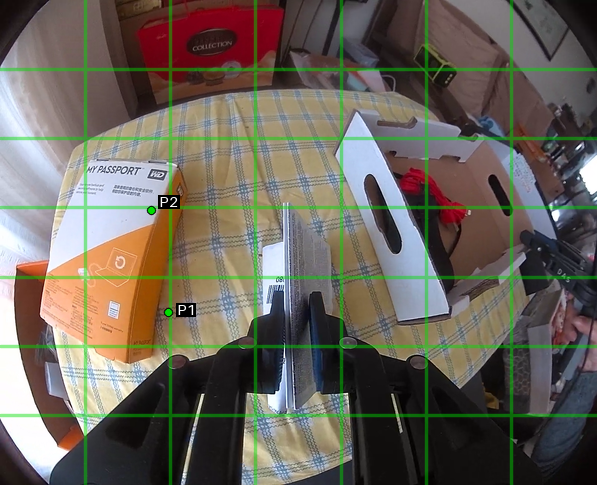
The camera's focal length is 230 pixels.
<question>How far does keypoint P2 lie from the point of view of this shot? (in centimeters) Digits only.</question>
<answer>13.1</answer>
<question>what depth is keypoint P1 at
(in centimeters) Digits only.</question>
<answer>14.7</answer>
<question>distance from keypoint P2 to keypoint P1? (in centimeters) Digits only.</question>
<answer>7.5</answer>
